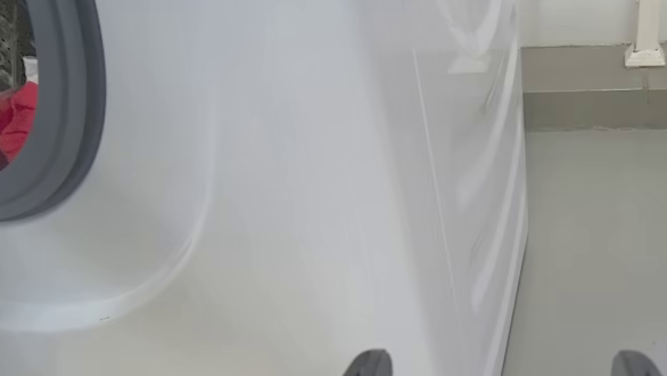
the surface at x=426, y=178 range from camera: 28.0 centimetres
the surface at x=203, y=211 camera range: 30.2 centimetres
depth at the surface at x=40, y=111: 32.4 centimetres
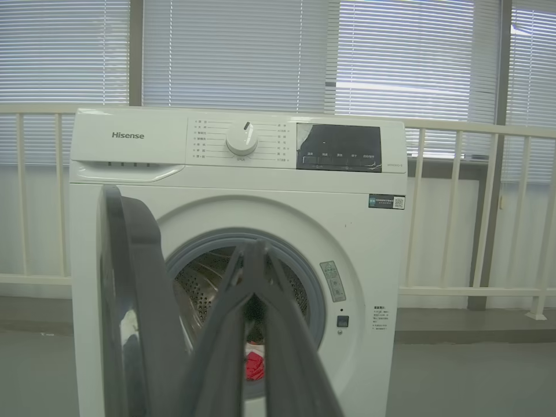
the surface at x=549, y=72 range from camera: 134.7 centimetres
the surface at x=406, y=63 camera range: 131.8 centimetres
depth at the surface at x=385, y=297: 51.9 centimetres
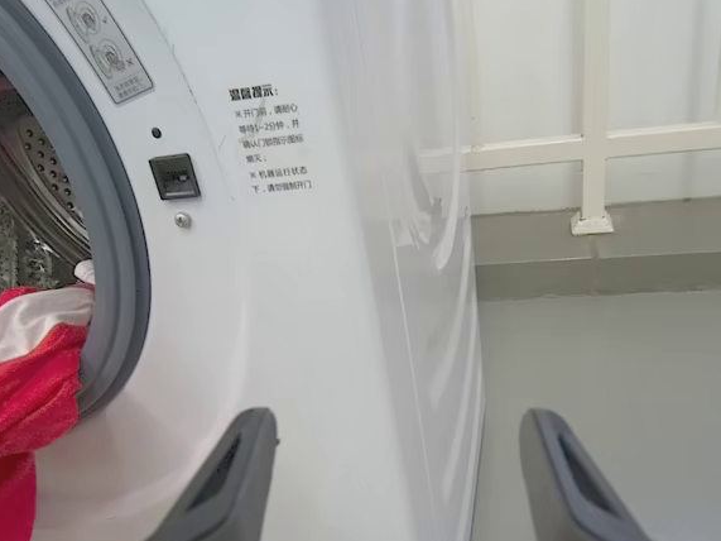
the surface at x=565, y=220 range from camera: 111.1 centimetres
the surface at x=344, y=1 camera range: 26.6 centimetres
depth at the surface at x=524, y=99: 102.8 centimetres
